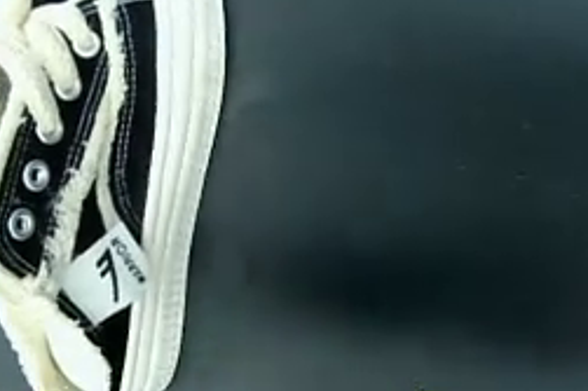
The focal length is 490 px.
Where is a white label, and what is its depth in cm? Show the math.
Pixel: (101, 279)
Edges: (76, 303), (141, 250)
Size in pixels = sqrt((141 - 76)**2 + (303 - 250)**2) = 84 px
Real size ~ 3.5 cm
Depth = focal length * real size / size in pixels = 490 * 3.5 / 84 = 20.4 cm
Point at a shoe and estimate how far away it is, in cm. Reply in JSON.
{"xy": [55, 179], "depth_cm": 17.5}
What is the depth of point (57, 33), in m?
0.166
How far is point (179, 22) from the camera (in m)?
0.188
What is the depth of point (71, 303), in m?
0.188
